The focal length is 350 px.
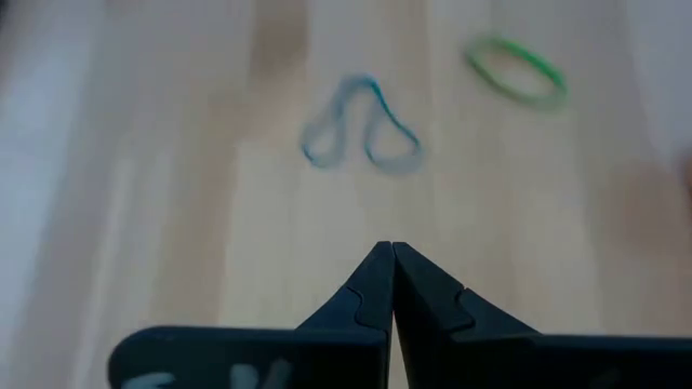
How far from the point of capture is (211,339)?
35 millimetres

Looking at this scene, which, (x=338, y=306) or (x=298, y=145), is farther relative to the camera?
(x=298, y=145)

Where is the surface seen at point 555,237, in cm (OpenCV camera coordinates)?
(12.8, 2.4, 21.5)

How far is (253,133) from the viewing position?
10.13 inches

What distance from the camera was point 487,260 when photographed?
21.6 centimetres

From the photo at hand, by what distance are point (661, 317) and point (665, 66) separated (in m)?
0.17

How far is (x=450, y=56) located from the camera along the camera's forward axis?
0.847 ft

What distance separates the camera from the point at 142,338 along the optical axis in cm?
3.5

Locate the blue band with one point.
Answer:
(385, 110)

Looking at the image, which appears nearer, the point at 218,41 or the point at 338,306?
the point at 338,306

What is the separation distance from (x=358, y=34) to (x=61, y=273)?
0.912 ft

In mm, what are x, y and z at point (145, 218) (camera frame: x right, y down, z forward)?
(-145, 15, 247)

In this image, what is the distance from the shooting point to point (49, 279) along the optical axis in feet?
0.79

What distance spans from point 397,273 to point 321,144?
17.5cm

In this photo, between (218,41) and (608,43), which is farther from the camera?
(218,41)

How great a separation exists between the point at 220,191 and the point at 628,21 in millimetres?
319

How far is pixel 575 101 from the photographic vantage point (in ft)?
0.78

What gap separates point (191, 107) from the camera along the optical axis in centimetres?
26.9
